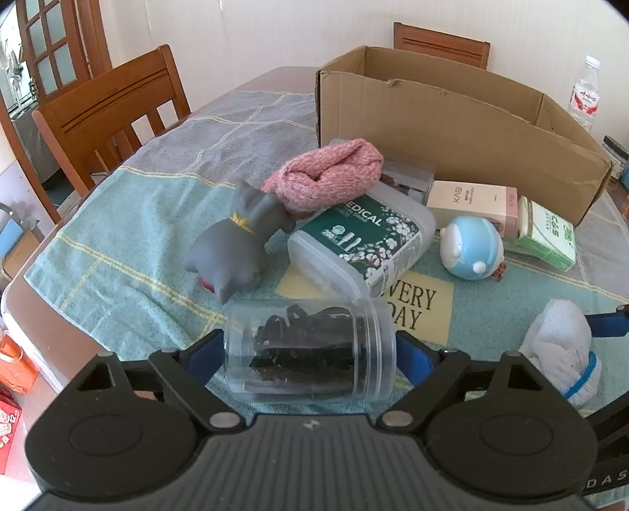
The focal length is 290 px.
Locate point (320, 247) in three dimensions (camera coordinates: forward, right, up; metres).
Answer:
(0.167, 0.005, 0.010)

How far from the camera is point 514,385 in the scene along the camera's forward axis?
75mm

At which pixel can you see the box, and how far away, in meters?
[451,130], 0.202 meters

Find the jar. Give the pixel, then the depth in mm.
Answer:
(310, 349), 119 mm

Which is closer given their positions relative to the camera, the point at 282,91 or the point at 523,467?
the point at 523,467

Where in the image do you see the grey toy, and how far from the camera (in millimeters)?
(235, 244), 175 millimeters

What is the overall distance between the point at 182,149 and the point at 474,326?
0.37m

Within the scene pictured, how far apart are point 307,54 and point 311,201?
48.79 inches

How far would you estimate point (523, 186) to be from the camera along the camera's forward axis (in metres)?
0.21

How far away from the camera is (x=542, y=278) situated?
0.20 meters

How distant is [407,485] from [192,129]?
45.5cm

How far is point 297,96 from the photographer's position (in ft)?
1.47

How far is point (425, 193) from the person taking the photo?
0.22 m

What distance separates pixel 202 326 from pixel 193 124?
1.149ft

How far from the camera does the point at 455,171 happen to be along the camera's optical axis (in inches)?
9.05

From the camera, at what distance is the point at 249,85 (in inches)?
21.26

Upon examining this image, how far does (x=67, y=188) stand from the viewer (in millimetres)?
1296

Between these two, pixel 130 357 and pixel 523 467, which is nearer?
pixel 523 467

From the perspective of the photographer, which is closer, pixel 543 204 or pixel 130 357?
pixel 130 357

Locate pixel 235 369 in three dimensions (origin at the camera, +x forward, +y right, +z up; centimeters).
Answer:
(11.8, -3.3, -4.6)
